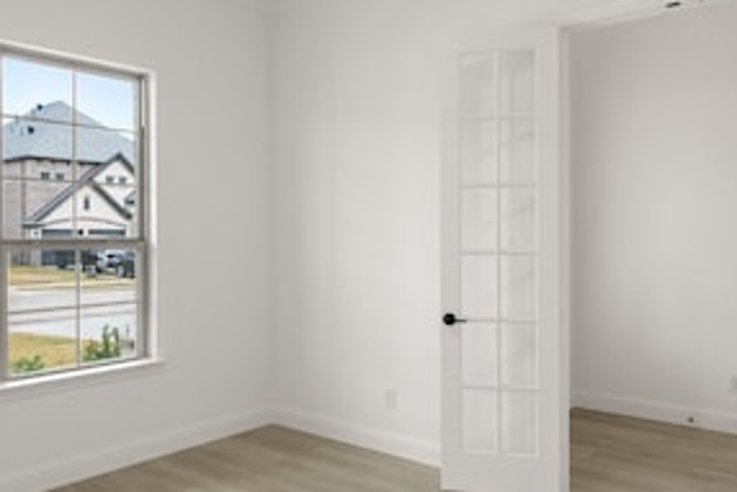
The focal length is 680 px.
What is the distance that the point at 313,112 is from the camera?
460 cm

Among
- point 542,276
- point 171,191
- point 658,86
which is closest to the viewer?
point 542,276

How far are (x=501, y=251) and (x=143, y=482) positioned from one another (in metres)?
2.33

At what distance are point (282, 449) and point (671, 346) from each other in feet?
9.50

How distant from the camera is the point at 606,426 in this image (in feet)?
15.7

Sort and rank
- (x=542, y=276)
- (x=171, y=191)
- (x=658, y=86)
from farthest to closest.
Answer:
(x=658, y=86) → (x=171, y=191) → (x=542, y=276)

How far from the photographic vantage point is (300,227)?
185 inches

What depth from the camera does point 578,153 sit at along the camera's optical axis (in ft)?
17.9

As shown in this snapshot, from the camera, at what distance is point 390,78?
4216mm

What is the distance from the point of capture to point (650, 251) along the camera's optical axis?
5102 mm

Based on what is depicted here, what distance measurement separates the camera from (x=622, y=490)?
141 inches

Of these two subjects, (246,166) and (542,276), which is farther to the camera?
(246,166)

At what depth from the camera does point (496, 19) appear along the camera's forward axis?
3.76 meters

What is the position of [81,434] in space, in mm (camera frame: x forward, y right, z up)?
(3786, -1615, -1052)

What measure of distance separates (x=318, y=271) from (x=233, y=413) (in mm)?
1126

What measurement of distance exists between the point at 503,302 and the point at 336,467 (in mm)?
1387

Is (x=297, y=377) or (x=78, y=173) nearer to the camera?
(x=78, y=173)

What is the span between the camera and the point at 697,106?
4.87 meters

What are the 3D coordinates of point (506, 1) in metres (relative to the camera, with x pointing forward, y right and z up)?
(3.71, 0.76, 1.35)

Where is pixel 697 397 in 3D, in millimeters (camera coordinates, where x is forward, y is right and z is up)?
(4823, 2323, -1075)

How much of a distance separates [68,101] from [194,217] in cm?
102

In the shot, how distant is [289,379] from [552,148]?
250 centimetres

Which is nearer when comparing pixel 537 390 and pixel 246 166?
pixel 537 390
